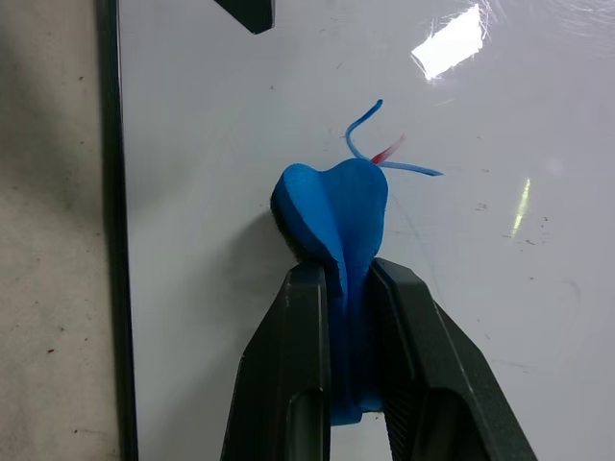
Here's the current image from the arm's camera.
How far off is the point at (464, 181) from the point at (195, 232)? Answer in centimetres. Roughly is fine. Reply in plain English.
Straight-line distance, the point at (195, 232) to the point at (464, 181): 9 centimeters.
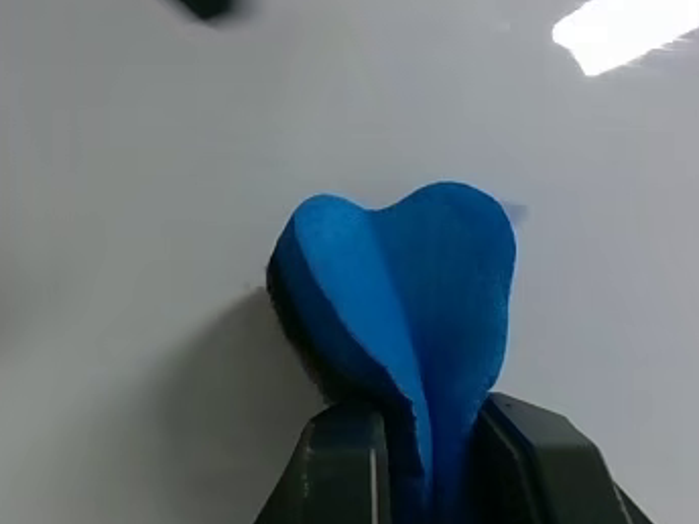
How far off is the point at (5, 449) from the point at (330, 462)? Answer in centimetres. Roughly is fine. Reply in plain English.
Straight-line distance, the point at (330, 462) to the point at (5, 449): 6 centimeters.
